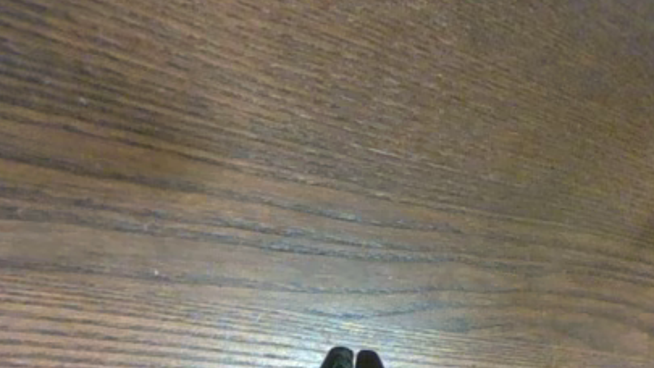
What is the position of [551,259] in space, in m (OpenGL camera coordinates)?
(0.076, -0.025, -0.172)

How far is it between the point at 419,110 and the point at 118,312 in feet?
0.290

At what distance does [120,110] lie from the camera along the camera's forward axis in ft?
0.365

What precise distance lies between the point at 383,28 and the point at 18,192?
0.089 m

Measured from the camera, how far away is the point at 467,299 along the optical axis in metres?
0.159

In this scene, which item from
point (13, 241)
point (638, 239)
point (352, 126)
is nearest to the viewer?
point (13, 241)

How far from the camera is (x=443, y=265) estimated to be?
0.153 metres

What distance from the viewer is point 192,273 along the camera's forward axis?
122 millimetres

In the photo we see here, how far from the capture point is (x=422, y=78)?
14.0cm

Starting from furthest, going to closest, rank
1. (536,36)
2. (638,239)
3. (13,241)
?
(638,239)
(536,36)
(13,241)

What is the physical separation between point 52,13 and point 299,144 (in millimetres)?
57

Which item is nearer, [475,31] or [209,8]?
[209,8]

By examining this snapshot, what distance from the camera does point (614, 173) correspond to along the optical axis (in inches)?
7.04

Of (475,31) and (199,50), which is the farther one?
(475,31)

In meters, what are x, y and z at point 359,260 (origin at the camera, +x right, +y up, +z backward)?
(0.009, -0.021, -0.140)

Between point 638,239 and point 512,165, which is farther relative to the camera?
point 638,239

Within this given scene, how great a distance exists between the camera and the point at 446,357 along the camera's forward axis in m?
0.159

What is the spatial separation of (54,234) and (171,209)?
0.077 ft

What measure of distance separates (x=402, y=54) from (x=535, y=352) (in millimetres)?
113

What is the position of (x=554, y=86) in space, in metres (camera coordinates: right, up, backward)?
(0.072, 0.031, -0.161)

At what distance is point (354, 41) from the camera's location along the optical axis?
0.131 m

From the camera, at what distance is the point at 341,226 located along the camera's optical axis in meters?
0.137

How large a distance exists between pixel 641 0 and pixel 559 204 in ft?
0.250
